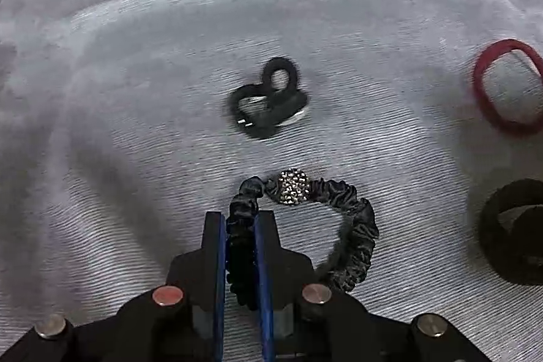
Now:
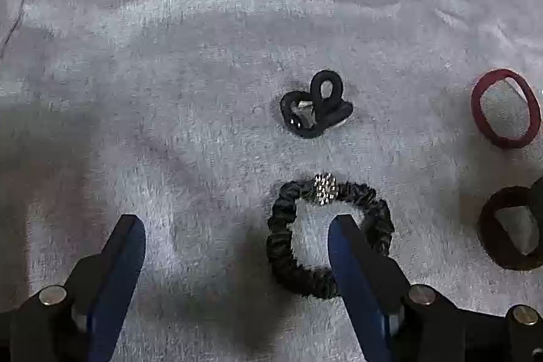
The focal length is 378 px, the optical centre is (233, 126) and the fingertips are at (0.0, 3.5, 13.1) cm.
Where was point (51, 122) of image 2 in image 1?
[1, 138]
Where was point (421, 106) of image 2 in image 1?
[407, 90]
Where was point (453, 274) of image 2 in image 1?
[443, 290]
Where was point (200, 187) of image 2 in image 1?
[133, 198]
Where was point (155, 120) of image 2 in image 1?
[96, 128]
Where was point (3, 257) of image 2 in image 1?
out of view
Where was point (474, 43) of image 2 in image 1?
[475, 14]
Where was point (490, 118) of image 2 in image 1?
[494, 98]
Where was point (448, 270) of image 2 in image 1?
[436, 286]
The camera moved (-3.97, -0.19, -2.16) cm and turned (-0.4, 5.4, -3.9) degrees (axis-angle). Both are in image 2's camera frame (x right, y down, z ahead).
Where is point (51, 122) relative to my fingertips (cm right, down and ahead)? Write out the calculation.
Match in image 1: (1, 138)
Lens distortion: too large to triangulate
Estimated depth ≈ 17.4 cm
Right of the camera ≈ -9.1 cm
Down from the camera ≈ -0.2 cm
Offset = (right, down, depth) - fingertips = (-9.1, -0.2, 17.4) - (0.0, 3.5, 13.1) = (-9.1, -3.7, 4.3) cm
Would the fingertips close on that exact spot? no
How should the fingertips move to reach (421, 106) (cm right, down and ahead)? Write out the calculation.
Match in image 1: (407, 90)
Lens distortion: too large to triangulate
Estimated depth ≈ 20.1 cm
Right of the camera ≈ 11.0 cm
Down from the camera ≈ -1.2 cm
Offset = (right, down, depth) - fingertips = (11.0, -1.2, 20.1) - (0.0, 3.5, 13.1) = (11.0, -4.7, 7.0) cm
Would the fingertips close on that exact spot? no
